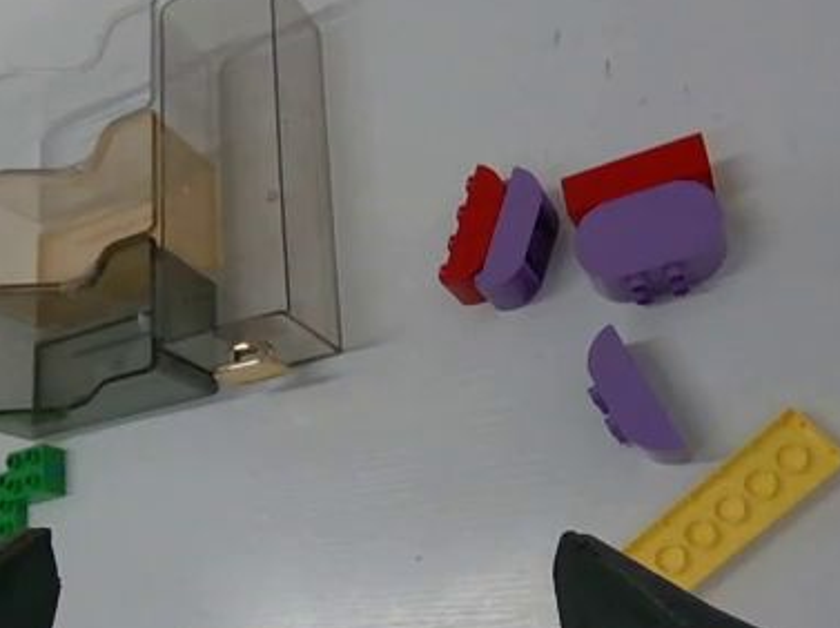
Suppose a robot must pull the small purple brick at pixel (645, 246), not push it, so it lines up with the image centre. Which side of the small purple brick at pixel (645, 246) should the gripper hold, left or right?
left
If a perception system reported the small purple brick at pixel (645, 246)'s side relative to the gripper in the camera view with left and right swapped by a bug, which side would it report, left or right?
left
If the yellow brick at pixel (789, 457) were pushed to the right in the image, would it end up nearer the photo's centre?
no
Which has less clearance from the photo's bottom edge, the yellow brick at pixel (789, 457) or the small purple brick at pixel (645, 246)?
the yellow brick
